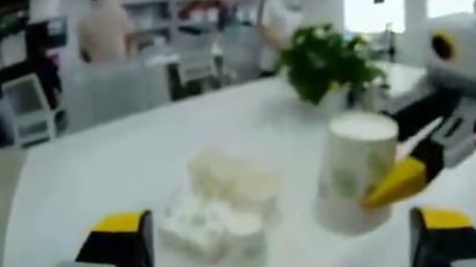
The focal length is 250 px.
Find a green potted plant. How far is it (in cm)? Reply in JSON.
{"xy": [323, 63], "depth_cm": 74.4}
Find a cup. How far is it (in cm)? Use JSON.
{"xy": [362, 139], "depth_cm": 15.9}
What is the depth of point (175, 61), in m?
2.765
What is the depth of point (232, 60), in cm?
296.3
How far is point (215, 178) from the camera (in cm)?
41.6
